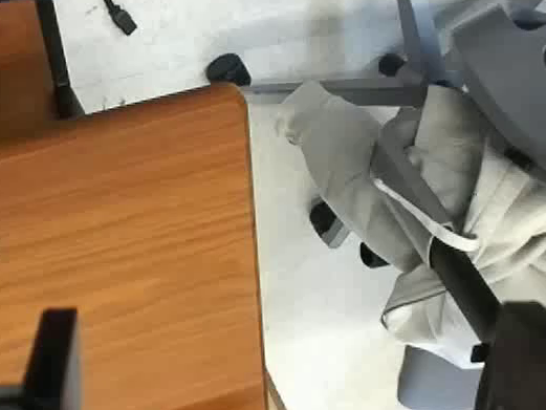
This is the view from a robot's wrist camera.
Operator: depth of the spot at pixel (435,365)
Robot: ~922 mm
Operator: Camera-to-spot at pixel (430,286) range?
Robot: ~802 mm
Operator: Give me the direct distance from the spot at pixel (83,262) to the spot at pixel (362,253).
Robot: ~1024 mm
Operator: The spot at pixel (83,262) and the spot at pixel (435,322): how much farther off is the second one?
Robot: ~300 mm
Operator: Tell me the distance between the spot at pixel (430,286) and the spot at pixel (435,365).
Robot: ~161 mm
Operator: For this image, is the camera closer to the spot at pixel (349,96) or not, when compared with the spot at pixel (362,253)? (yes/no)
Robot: yes
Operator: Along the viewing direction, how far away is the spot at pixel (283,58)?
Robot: ~1305 mm
